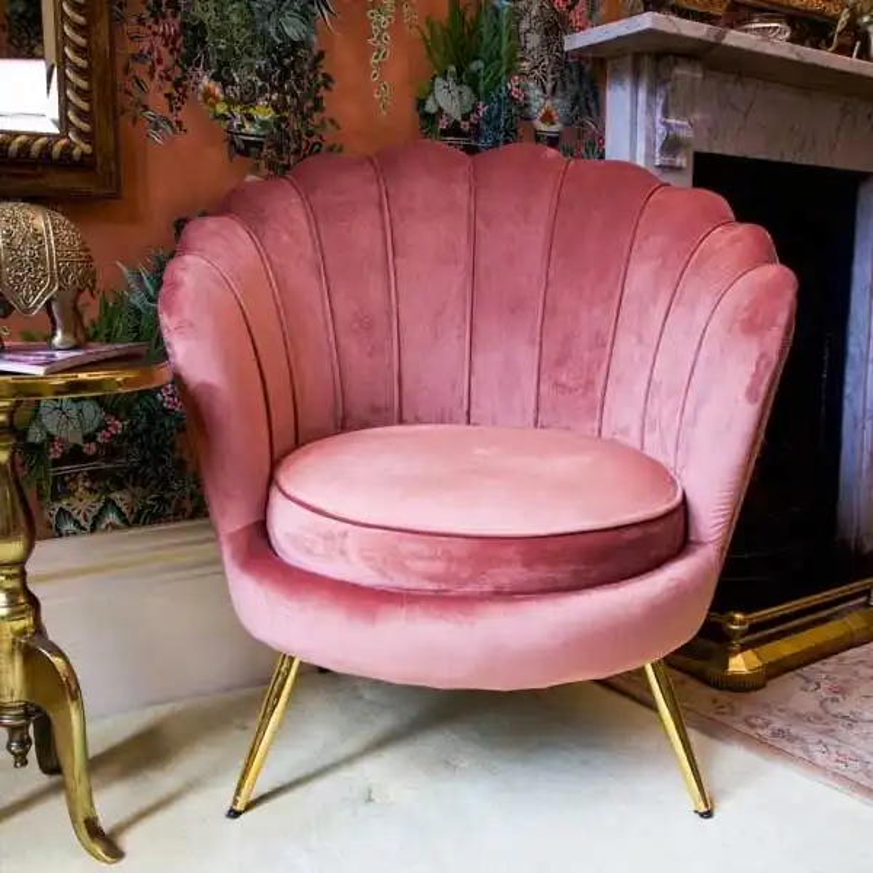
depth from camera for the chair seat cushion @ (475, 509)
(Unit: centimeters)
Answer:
~176.0 centimeters
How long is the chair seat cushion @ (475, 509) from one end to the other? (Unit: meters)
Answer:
~0.502 meters
